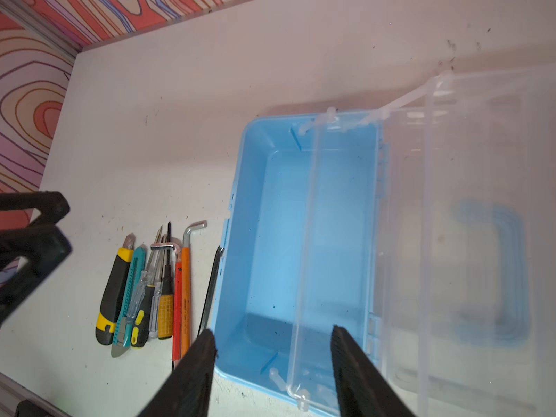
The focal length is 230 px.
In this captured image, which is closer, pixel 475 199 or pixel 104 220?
pixel 475 199

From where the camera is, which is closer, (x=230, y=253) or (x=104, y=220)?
(x=230, y=253)

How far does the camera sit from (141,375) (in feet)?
1.137

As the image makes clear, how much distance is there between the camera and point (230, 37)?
1.393 ft

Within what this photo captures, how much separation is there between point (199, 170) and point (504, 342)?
1.374 ft

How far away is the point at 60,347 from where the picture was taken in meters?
0.411

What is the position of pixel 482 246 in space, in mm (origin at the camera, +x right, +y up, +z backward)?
(209, -36, -247)

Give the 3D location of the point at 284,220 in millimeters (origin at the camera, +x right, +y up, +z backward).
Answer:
(7, -16, -318)

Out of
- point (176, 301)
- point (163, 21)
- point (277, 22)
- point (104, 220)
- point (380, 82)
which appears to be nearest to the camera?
point (380, 82)

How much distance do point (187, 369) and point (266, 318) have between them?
24.6 centimetres

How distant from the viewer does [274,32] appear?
394mm

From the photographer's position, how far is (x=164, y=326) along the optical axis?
325 mm

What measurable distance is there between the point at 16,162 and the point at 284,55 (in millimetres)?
674

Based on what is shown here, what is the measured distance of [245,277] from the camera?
0.304 meters

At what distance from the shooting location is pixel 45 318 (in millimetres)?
438

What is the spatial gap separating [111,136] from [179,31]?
0.819 feet

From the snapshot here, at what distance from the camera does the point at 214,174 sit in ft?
1.228
